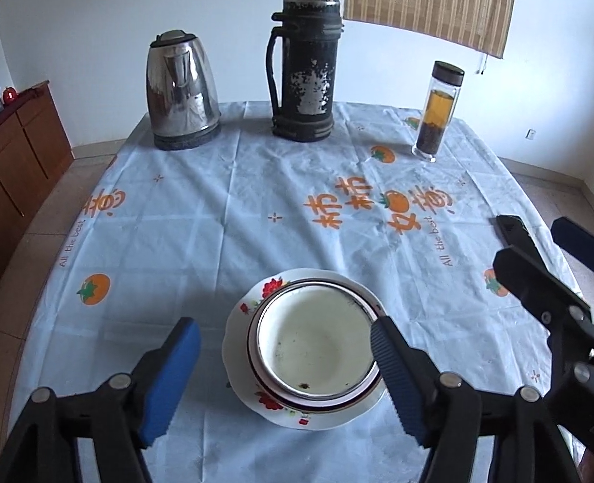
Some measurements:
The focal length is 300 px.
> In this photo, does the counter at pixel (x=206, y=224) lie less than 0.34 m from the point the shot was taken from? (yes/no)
No
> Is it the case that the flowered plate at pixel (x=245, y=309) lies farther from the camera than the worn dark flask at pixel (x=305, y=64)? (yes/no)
No
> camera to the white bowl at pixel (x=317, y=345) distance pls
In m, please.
About 0.286 m.
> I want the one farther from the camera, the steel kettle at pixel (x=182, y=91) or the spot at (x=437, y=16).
The spot at (x=437, y=16) sits farther back.
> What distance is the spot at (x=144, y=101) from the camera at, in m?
It's 1.733 m away.
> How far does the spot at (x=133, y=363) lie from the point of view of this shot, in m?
0.293 m.
